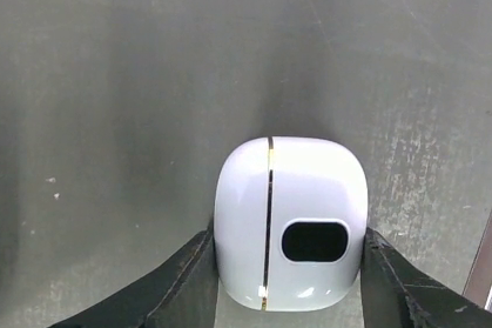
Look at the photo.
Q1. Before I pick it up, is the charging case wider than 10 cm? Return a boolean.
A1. false

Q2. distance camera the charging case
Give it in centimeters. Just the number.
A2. 12.7

